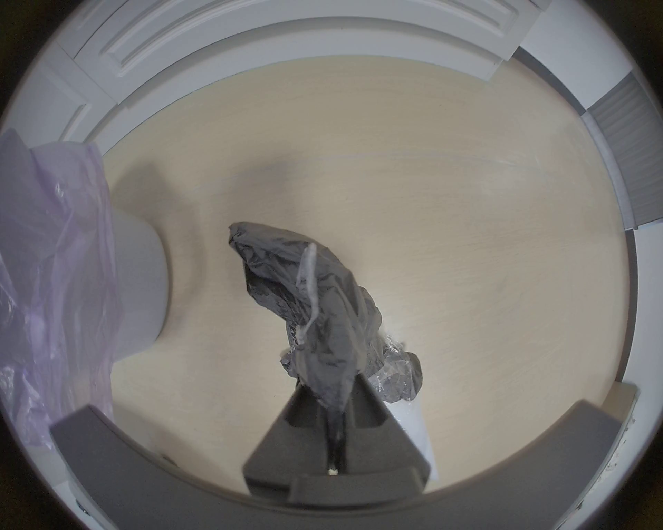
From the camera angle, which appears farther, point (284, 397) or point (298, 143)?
point (298, 143)

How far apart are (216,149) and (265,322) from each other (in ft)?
0.750

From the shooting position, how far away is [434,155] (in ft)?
0.598

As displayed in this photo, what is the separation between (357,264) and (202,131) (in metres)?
0.295

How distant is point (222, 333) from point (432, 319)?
222 mm

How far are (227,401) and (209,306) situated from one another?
11.3cm

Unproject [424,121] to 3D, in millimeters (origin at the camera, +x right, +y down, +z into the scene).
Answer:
(128, -198, 187)

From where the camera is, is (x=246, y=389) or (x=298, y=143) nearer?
(x=246, y=389)

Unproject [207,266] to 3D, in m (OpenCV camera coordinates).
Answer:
(-0.138, 0.001, 0.174)

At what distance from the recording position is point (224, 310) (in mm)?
169

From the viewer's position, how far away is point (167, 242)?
0.584 ft

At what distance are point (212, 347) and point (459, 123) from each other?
44.9cm

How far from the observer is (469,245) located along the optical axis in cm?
17.2

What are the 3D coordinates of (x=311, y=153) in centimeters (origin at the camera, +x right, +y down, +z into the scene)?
(-2.2, -12.8, 18.3)

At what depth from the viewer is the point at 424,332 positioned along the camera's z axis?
163mm

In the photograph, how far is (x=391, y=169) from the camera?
0.180 metres

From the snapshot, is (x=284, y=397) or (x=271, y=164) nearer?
(x=284, y=397)

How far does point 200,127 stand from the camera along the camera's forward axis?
19.1 cm

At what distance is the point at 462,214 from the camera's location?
0.575ft

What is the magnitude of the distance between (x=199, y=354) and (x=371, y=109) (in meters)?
0.373

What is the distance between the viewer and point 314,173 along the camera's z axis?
18.1cm
